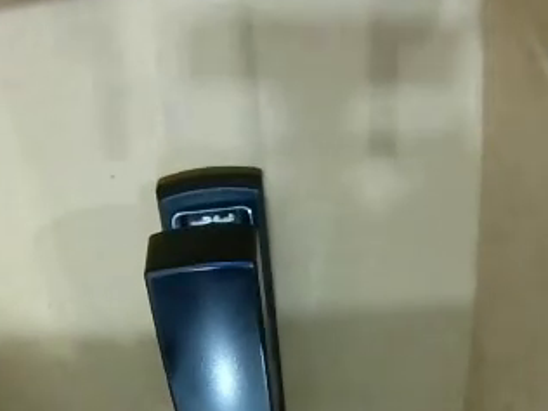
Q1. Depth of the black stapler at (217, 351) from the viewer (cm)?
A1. 15.9 cm

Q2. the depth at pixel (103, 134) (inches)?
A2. 7.4 in

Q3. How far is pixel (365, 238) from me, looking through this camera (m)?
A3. 0.199 m

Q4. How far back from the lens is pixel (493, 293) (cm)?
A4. 18.8 cm

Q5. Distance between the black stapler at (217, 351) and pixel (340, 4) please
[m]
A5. 0.105 m

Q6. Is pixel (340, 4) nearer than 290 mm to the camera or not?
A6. yes

